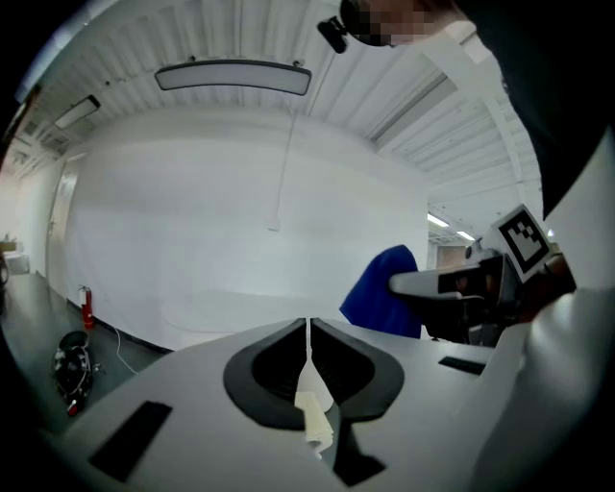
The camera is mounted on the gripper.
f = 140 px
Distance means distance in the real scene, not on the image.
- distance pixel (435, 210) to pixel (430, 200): 0.42 meters.
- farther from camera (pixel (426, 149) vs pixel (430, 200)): Pixel (430, 200).
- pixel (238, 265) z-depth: 1.06 meters.
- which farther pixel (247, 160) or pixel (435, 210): Pixel (435, 210).
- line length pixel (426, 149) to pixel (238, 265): 2.31 meters.
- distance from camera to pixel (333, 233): 1.24 meters.
